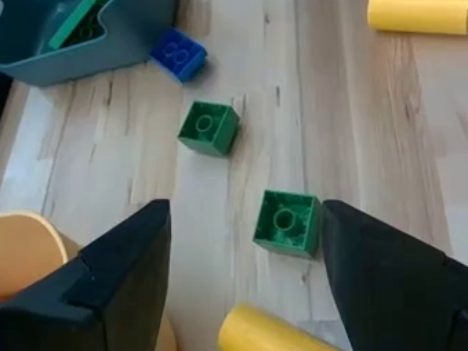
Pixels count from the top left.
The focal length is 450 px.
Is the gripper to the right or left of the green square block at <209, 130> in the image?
right
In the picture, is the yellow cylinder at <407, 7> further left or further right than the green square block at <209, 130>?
right
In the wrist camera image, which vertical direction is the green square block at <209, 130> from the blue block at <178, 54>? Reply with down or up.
down
